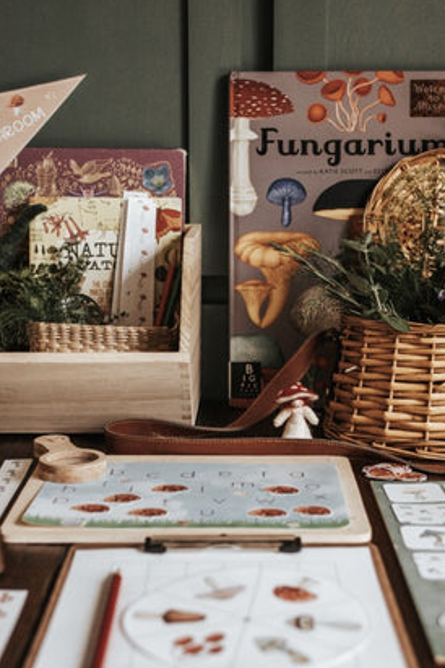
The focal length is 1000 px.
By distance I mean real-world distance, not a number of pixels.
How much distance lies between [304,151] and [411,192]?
0.19 meters

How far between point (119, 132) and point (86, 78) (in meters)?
0.10

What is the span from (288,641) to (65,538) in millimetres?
313

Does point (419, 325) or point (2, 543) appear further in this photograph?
point (419, 325)

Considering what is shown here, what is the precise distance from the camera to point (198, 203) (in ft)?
5.52

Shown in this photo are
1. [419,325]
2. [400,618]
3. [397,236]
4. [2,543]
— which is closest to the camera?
[400,618]

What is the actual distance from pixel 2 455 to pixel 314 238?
2.10ft

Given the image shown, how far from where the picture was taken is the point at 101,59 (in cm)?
167

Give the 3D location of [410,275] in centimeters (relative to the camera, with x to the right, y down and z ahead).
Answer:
(24, -8, 130)

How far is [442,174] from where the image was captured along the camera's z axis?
156cm

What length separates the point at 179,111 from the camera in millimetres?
1679

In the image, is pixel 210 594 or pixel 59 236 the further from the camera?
pixel 59 236

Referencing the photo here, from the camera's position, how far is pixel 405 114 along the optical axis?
162 cm

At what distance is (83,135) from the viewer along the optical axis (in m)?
1.68

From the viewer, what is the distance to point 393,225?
61.8 inches

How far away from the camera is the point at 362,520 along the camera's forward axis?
40.3 inches

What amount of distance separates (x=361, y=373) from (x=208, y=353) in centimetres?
48

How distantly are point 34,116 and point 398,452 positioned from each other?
0.84 meters

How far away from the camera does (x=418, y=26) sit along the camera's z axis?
5.39 feet

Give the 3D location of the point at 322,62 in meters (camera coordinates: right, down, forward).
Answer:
(0.16, -0.44, 1.64)

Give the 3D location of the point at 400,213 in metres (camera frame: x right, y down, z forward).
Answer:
(0.28, -0.19, 1.59)

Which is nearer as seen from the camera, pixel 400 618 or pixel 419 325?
pixel 400 618

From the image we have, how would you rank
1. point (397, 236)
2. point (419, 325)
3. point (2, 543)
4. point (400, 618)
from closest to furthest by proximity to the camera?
point (400, 618), point (2, 543), point (419, 325), point (397, 236)
